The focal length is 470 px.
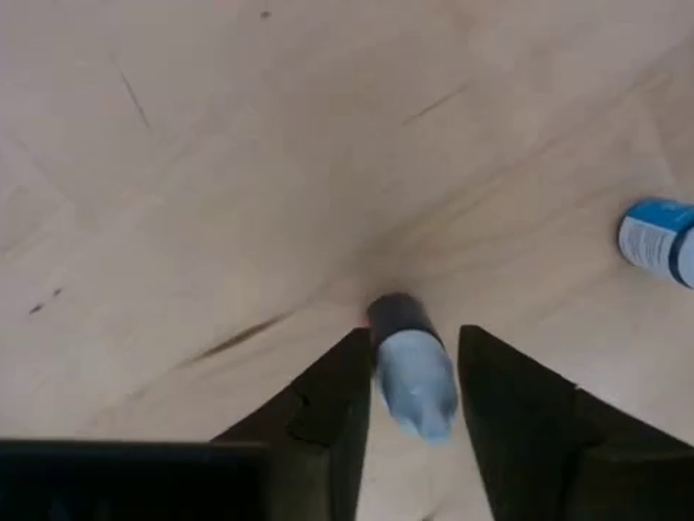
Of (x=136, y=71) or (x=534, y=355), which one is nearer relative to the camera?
(x=136, y=71)

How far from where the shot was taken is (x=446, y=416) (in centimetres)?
8.7

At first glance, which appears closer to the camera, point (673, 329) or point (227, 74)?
point (227, 74)

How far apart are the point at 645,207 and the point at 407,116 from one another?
6.7cm

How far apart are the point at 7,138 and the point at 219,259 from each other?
2.14 inches

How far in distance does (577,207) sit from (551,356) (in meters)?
0.046

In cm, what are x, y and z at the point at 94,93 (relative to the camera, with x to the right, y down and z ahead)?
(-5.7, -3.8, 10.7)

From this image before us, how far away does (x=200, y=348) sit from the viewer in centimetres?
12.8

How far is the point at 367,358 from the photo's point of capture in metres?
0.097

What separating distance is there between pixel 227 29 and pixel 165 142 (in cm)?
3.0

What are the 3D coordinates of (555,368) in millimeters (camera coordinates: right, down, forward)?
(64, 33, 141)

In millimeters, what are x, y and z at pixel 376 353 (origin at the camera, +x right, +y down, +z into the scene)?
(6, 20, 102)

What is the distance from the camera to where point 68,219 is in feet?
0.377

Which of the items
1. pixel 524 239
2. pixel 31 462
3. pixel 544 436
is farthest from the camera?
pixel 524 239

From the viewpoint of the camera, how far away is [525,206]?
0.125 metres

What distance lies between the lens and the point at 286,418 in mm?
65

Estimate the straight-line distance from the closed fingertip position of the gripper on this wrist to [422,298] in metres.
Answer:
0.025

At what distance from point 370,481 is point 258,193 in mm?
96

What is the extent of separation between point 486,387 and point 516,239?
56mm

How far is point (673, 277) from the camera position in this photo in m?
0.107

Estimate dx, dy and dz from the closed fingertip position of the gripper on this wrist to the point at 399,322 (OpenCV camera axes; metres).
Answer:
(0.000, -0.006, 0.003)

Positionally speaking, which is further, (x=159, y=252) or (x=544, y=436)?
(x=159, y=252)

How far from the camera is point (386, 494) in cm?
14.9

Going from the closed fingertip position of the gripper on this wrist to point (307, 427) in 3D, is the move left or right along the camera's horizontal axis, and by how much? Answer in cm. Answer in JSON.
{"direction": "left", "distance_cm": 1.8}

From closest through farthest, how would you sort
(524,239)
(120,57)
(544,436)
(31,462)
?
(31,462), (544,436), (120,57), (524,239)

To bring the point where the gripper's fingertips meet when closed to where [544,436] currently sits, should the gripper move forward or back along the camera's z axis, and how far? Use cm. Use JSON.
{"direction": "back", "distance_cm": 4.4}

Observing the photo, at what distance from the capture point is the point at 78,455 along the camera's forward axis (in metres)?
0.034
